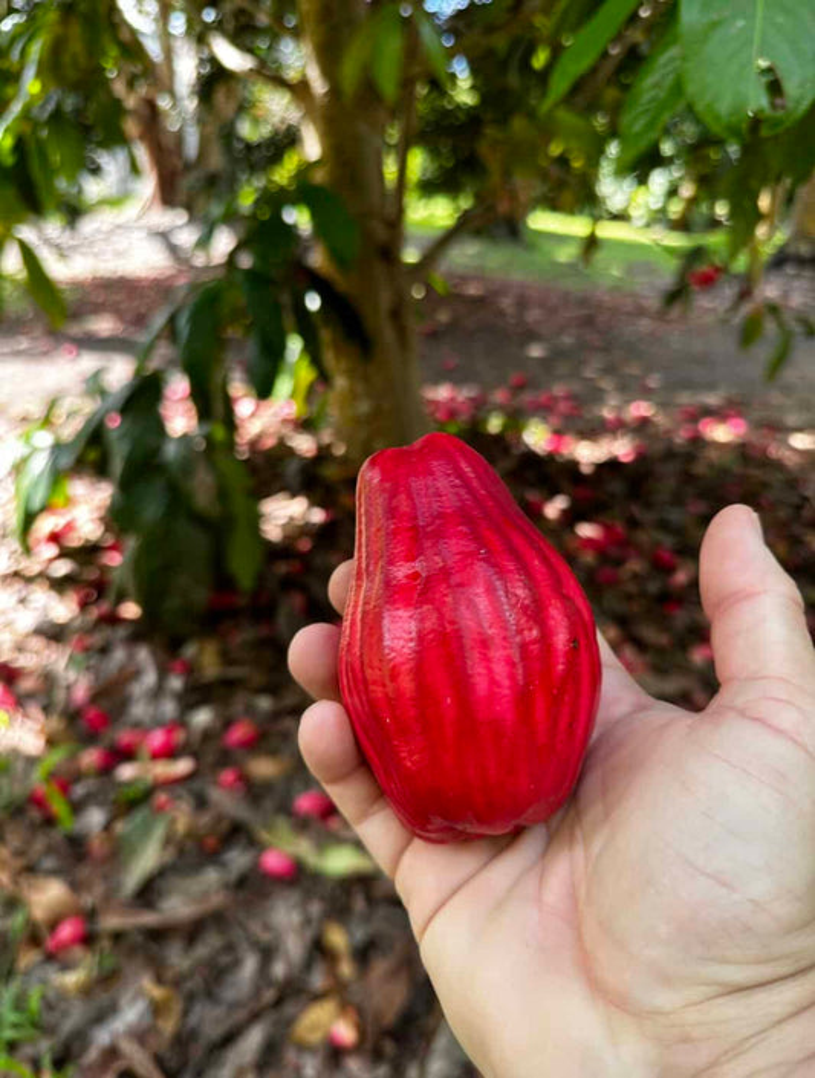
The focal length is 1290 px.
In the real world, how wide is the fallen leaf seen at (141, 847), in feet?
0.2

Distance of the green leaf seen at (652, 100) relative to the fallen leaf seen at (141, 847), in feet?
3.6

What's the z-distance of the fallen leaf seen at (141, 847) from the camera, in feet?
5.4

